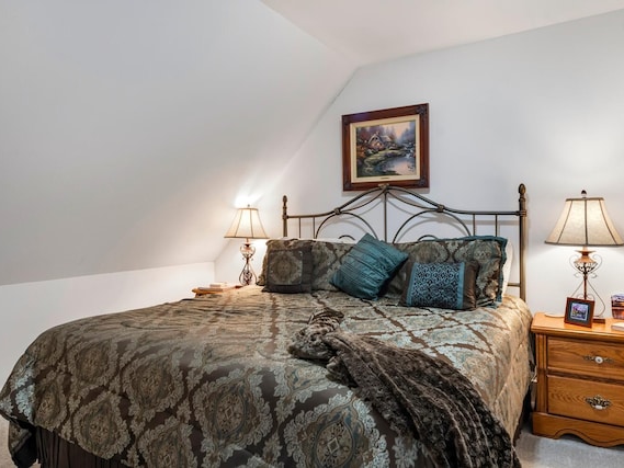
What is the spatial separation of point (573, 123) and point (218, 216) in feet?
9.10

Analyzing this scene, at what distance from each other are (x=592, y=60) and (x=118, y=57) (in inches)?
108

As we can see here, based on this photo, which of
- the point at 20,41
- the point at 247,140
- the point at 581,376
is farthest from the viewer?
the point at 247,140

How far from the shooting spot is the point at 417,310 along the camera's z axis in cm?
239

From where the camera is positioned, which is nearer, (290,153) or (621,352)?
(621,352)

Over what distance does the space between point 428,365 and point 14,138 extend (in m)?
2.17

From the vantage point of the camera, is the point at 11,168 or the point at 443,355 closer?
the point at 443,355

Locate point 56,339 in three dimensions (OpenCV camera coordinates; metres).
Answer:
(-1.14, 0.47, 2.03)

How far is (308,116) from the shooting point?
145 inches

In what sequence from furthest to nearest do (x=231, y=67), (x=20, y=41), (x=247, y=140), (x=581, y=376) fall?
(x=247, y=140)
(x=231, y=67)
(x=581, y=376)
(x=20, y=41)

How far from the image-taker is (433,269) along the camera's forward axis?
255cm

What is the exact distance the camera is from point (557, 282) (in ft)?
9.28

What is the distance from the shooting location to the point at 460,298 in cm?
240

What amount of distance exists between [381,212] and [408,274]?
972mm

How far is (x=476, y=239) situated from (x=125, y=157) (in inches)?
87.0

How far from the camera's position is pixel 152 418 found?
1587mm

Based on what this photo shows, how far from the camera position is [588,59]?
2725 mm

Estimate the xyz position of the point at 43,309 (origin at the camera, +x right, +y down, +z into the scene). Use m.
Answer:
(-1.87, 0.53, 3.17)

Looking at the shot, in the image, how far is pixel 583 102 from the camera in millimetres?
2743

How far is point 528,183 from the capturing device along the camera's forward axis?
2.92m

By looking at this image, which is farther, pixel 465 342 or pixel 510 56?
pixel 510 56

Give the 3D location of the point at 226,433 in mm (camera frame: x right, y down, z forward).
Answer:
(-263, 616, 1387)

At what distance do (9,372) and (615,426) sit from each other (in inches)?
144
